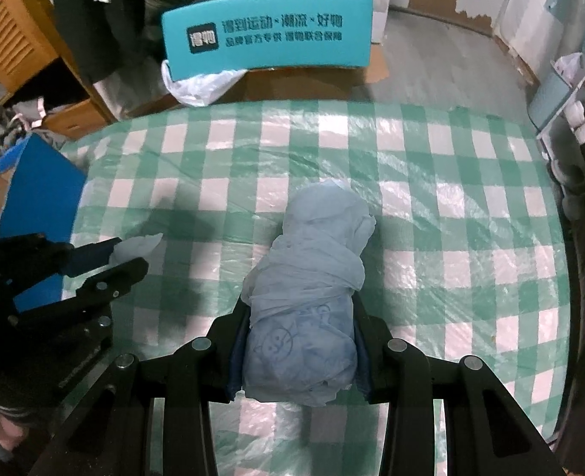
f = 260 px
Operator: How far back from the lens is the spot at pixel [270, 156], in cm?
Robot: I'd say 25.7 cm.
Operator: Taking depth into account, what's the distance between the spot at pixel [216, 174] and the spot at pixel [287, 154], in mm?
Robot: Somewhere around 76 mm.
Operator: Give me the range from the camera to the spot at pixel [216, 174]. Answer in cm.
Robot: Roughly 25.8 cm.
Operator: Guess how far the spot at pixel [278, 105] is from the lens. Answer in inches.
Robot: I'd say 10.1 in.
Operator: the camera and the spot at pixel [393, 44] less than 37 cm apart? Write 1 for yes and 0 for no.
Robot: 0
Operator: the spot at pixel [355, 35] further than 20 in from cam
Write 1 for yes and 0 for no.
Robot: 0
